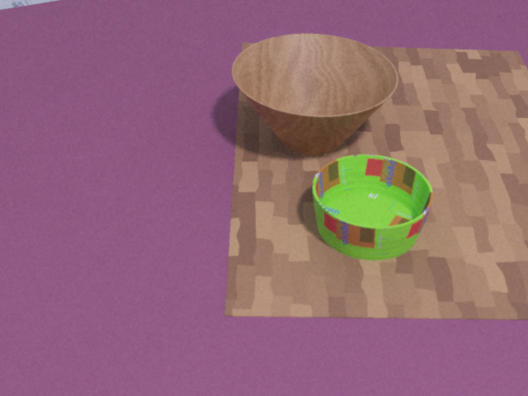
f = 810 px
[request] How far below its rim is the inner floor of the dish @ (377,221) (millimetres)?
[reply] 24
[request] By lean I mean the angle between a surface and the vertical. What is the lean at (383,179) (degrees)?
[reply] 10
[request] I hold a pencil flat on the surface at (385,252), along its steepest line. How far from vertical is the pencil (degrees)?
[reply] 11
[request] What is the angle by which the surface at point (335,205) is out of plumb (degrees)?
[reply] 89
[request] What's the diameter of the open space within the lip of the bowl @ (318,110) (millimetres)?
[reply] 100
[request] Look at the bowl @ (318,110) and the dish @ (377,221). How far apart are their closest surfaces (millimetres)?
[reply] 19
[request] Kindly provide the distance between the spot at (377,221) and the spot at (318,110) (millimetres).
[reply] 113
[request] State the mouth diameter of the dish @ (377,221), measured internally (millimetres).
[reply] 63
